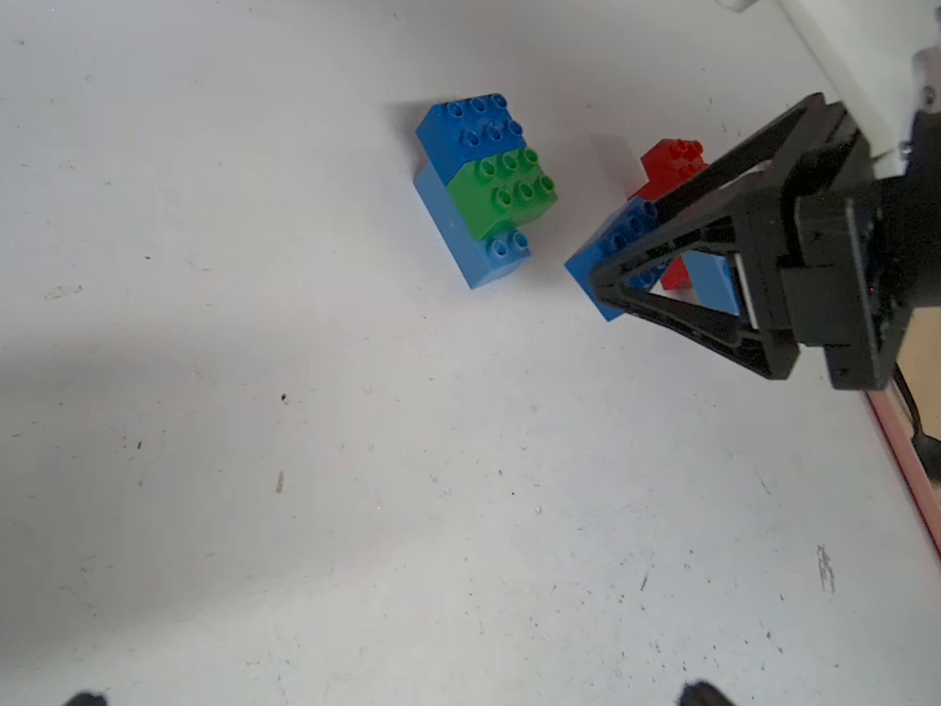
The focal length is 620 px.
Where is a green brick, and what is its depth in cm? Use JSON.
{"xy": [503, 190], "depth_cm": 29.7}
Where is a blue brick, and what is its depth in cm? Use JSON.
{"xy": [466, 129], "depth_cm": 30.6}
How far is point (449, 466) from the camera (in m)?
0.280
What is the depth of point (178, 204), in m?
0.268
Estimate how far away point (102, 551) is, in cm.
21.0
